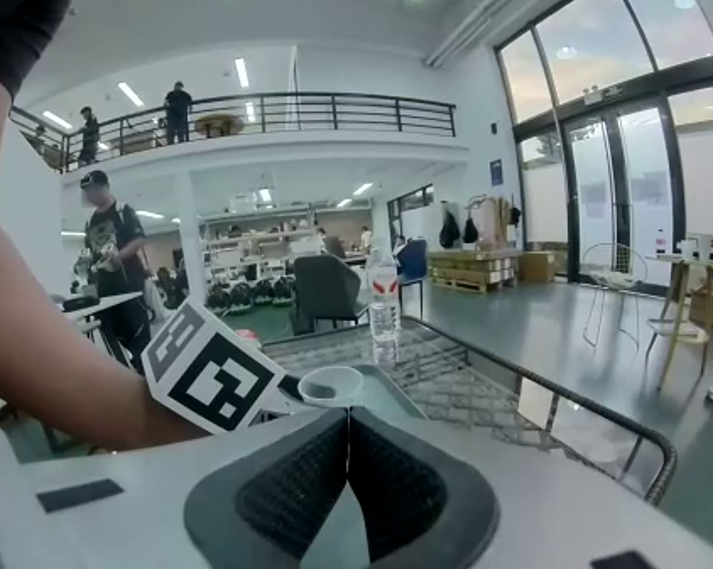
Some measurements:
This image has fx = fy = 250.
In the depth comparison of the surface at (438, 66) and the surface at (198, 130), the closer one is the surface at (198, 130).
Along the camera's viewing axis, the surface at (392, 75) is 433 cm out.
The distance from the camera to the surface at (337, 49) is 398 cm.
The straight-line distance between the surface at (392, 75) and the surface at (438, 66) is 124 cm.
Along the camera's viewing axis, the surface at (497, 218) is 403 cm out.
